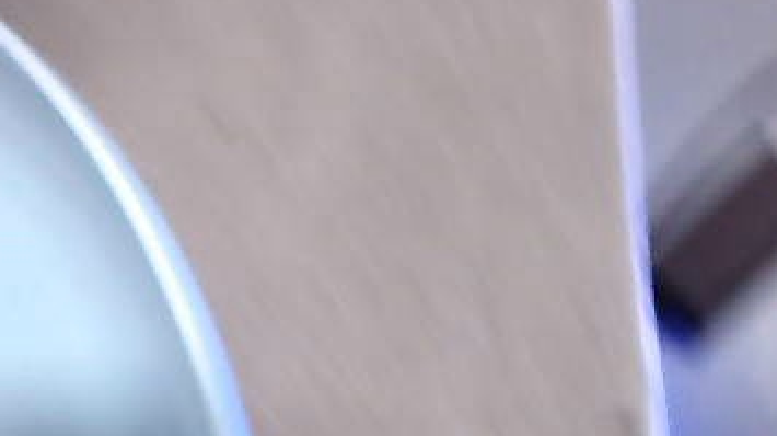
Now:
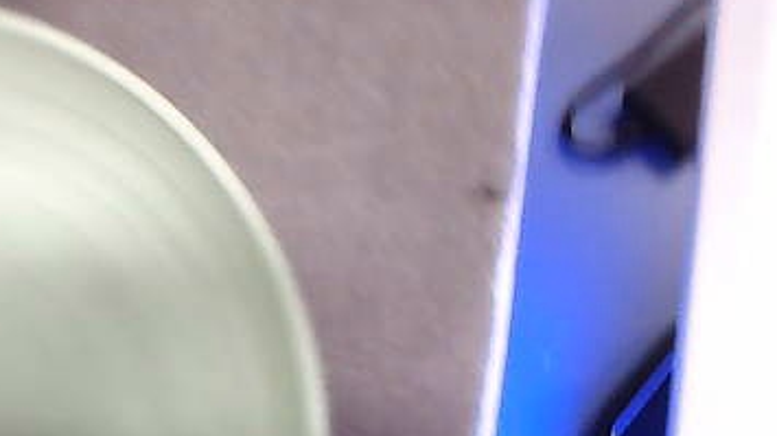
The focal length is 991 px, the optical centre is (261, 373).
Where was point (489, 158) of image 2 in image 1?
[620, 386]
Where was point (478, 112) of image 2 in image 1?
[598, 333]
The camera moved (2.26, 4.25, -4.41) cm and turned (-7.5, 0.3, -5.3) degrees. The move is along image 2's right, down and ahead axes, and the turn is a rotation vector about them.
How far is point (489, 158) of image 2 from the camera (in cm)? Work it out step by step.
Match in image 1: (620, 386)
Lens distortion: small
With the camera's turn undone = (620, 386) rotated by (7.5, -0.3, 5.3) degrees = (619, 289)
Shift in y = 289 - 158 = 131 px
Pixels from centre = 289 - 373 = -84 px
Depth = (focal length * move down - pixels from centre * move ahead) / shift = (991 * 4.25 - (-84) * (-4.41)) / 131 = (4211.75 - 370.44) / 131 = 3841.31 / 131 = 29.3 cm
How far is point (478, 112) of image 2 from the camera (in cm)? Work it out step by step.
Match in image 1: (598, 333)
Lens distortion: small
With the camera's turn undone = (598, 333) rotated by (7.5, -0.3, 5.3) degrees = (605, 234)
Shift in x = 605 - 478 = 127 px
Pixels from centre = 605 - 261 = 344 px
Depth = (focal length * move right - pixels from centre * move ahead) / shift = (991 * 2.26 - 344 * (-4.41)) / 127 = (2239.66 - (-1517.04)) / 127 = 3756.7 / 127 = 29.6 cm
